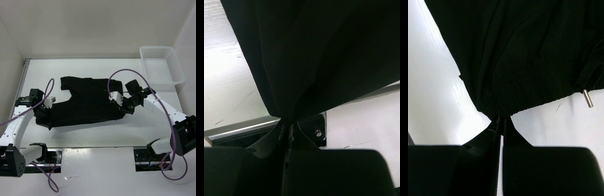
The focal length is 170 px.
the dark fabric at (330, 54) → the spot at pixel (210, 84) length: 16 centimeters.
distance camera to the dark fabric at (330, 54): 21 centimeters.
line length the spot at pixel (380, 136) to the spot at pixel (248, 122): 29 centimeters.
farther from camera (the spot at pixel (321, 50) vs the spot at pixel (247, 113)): The spot at pixel (247, 113).
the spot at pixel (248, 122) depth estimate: 27 centimeters.
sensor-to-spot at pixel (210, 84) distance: 21 centimeters.
